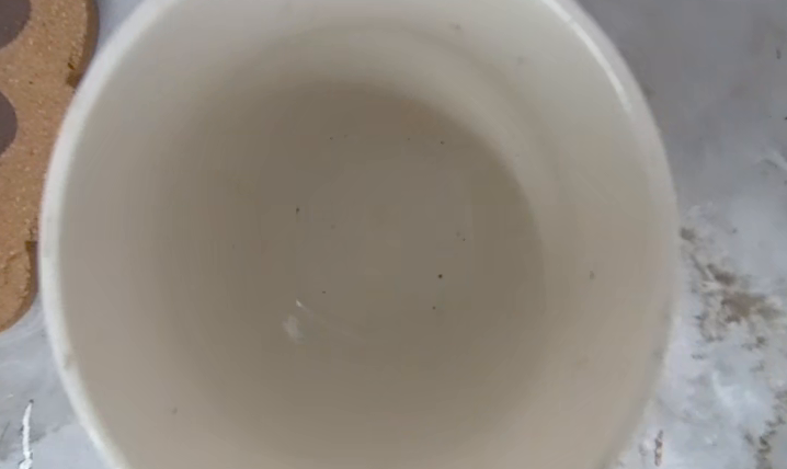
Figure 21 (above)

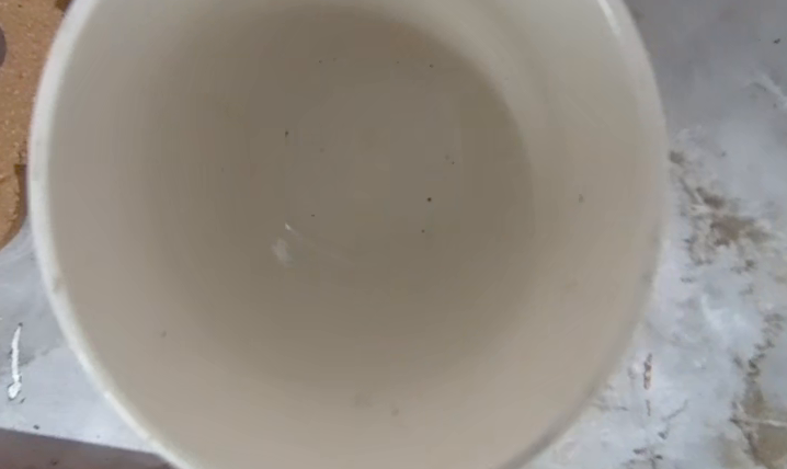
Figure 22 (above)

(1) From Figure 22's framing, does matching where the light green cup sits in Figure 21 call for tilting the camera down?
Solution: No.
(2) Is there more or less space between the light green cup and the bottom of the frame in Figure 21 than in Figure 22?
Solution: Less.
